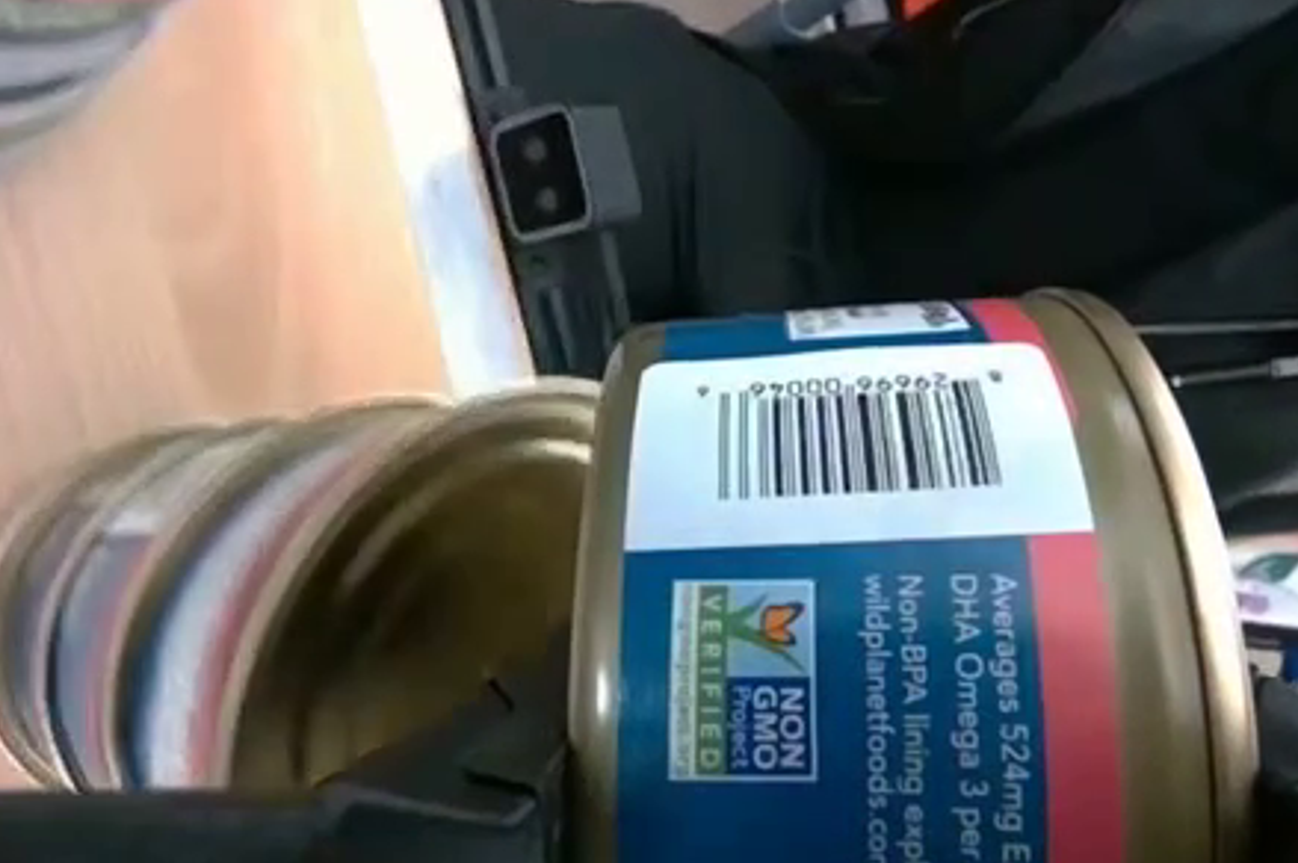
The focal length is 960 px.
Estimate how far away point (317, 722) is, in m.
0.122
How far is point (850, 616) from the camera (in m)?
0.067
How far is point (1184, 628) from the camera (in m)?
0.066
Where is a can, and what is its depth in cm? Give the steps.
Location: (918, 725)
Edges: (575, 626), (1237, 626)
Size in pixels = 1237 - 575 = 662 px
Real size ≈ 4.7 cm
Distance = focal length * real size / size in pixels = 960 * 4.7 / 662 = 6.8 cm
